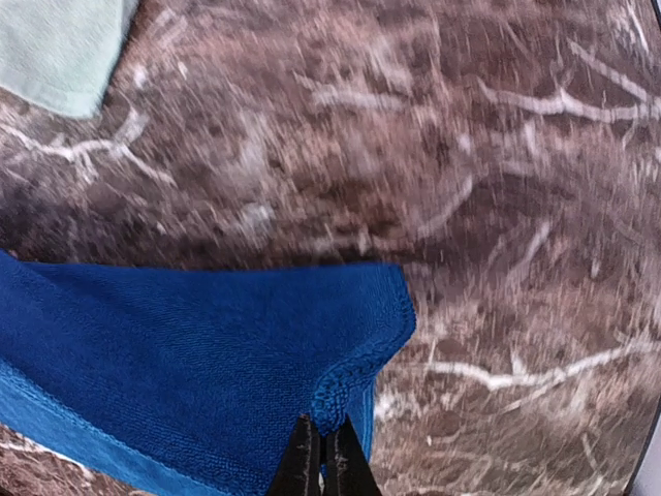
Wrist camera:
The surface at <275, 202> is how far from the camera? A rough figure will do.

Approximately 18 centimeters

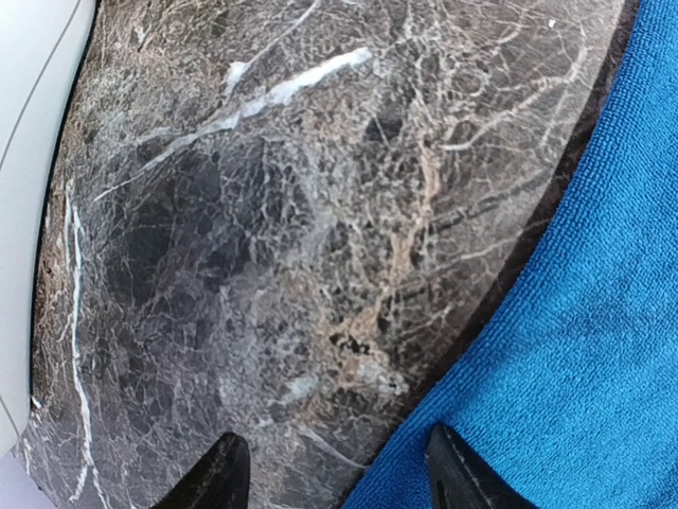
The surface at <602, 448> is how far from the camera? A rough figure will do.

Approximately 8 centimeters

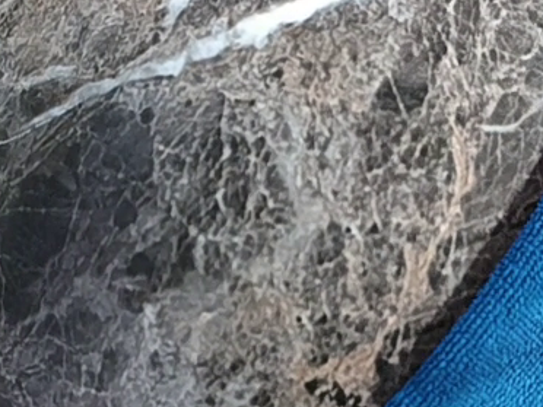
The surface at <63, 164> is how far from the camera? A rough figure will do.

Approximately 11 centimeters

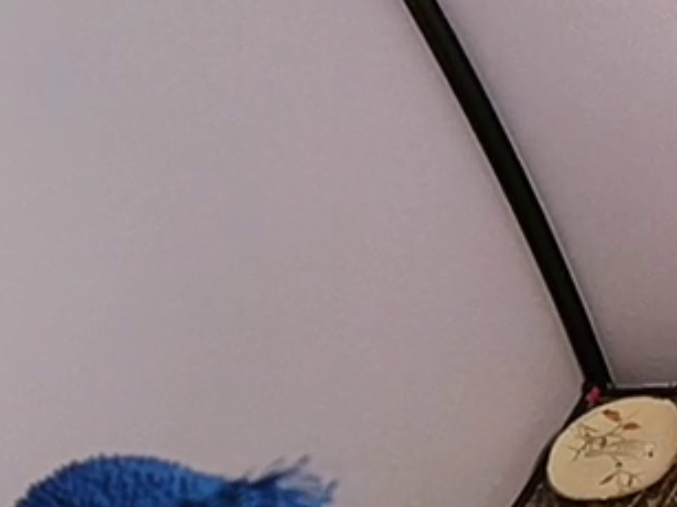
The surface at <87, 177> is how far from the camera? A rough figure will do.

Approximately 67 centimeters

